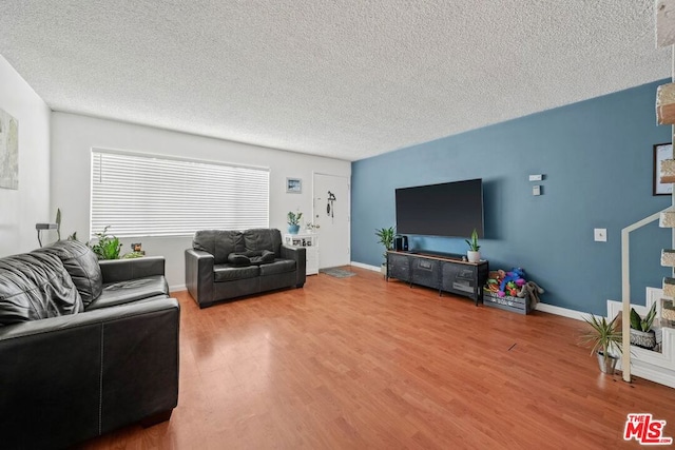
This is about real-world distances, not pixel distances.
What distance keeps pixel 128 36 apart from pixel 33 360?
2078 mm

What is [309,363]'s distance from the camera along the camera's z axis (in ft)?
6.67

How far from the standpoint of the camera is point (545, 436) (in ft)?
4.46

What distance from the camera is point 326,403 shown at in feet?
5.24

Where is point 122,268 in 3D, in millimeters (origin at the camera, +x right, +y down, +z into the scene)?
(-2270, 457, 2773)

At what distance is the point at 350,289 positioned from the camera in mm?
4141

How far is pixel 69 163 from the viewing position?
3.32 meters

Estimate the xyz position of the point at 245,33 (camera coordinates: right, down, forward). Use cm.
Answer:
(-65, -135, 184)

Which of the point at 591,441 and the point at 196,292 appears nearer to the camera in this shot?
the point at 591,441

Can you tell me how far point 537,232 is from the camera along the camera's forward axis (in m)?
3.27

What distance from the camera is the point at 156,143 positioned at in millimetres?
3852

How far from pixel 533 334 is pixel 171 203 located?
4.88m

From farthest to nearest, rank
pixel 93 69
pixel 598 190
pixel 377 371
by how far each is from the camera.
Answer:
pixel 598 190 > pixel 93 69 > pixel 377 371

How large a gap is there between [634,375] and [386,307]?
2.08m

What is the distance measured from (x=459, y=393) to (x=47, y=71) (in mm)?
4216

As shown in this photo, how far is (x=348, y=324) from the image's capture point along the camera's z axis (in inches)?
109

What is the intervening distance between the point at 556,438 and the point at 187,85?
3.80m

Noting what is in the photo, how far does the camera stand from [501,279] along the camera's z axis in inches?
132

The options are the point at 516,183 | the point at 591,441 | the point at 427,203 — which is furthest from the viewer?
the point at 427,203

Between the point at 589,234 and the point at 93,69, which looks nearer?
the point at 93,69

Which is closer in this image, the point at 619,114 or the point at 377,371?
the point at 377,371

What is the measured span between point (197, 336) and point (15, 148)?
2.30 m

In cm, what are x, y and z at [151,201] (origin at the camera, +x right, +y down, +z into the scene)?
(-274, -34, 386)
